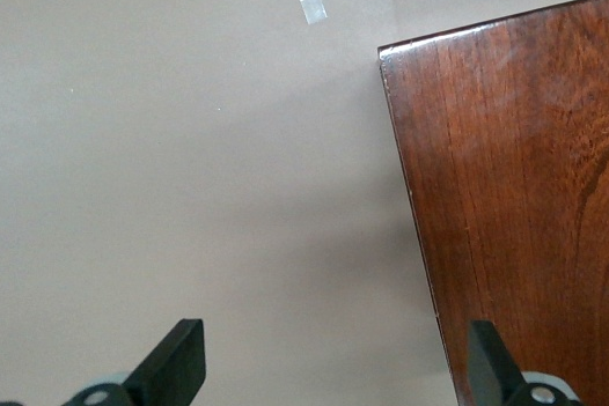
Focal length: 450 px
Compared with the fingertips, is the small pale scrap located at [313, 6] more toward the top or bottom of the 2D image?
top
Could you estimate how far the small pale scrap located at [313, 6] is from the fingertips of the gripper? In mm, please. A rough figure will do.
439 mm
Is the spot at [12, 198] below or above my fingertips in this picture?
above
